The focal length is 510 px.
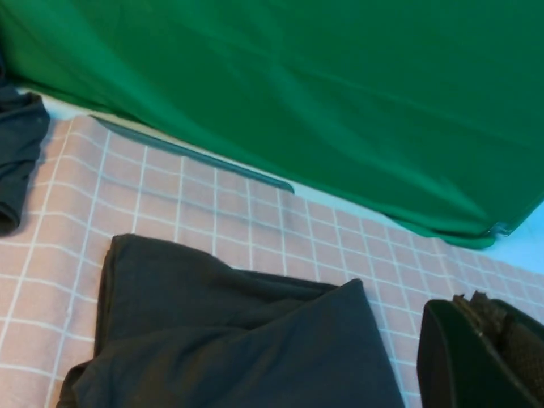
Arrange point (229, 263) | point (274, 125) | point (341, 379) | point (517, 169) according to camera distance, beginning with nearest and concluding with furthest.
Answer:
point (341, 379), point (229, 263), point (274, 125), point (517, 169)

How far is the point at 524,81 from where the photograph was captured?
662 mm

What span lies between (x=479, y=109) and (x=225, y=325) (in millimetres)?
447

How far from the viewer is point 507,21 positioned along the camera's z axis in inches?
23.57

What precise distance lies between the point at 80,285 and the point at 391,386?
33.8 cm

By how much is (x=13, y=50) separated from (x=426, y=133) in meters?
0.525

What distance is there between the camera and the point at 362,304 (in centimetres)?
59.0

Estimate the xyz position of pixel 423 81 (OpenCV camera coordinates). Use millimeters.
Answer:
(191, -154, 651)

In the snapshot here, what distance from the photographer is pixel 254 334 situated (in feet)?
1.593

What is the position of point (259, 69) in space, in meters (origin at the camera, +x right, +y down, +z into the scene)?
(-0.015, -0.161, 0.617)

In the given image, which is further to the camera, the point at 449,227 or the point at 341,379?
the point at 449,227

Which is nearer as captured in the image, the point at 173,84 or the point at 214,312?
the point at 214,312

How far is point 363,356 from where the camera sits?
1.786 feet

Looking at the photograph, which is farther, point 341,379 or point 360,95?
point 360,95

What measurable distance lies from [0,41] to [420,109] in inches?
20.08

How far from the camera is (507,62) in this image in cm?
64.0

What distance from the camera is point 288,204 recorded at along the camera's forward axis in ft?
2.308

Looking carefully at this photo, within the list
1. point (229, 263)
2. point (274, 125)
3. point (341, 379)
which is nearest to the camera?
point (341, 379)

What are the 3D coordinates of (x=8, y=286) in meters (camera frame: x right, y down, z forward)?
(-0.229, 0.072, 0.444)

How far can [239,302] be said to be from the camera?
21.44 inches

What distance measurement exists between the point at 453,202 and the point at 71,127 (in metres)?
0.567

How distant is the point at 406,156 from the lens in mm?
738

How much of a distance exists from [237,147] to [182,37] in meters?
0.171
